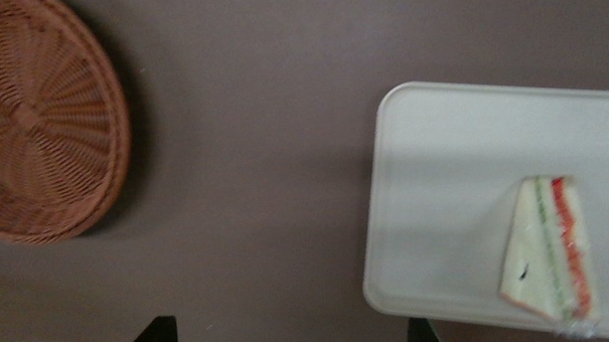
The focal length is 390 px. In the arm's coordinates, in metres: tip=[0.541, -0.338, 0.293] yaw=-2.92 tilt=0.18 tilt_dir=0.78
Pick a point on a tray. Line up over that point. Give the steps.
Tray: at (403, 202)
Spot straight below the gripper: (350, 178)
Gap right in the image ~ 0.059 m
Gap up in the image ~ -0.027 m
Image right, in the arm's axes = (cos(yaw), sin(yaw)) = (cos(-2.92), sin(-2.92)) = (-0.976, -0.220)
Image up, in the arm's axes = (-sin(yaw), cos(yaw)) = (0.220, -0.976)
Move = gap right * image right + gap up * image up = 0.059 * (-0.976, -0.220) + (-0.027) * (0.220, -0.976) = (-0.064, 0.013) m
Target = tip + move = (0.541, -0.338) + (-0.064, 0.013) = (0.477, -0.325) m
Length of the move = sqrt((-0.064)**2 + 0.013**2) = 0.065 m
Lined up before the move (within 0.02 m)? 0.065 >= 0.02, so no
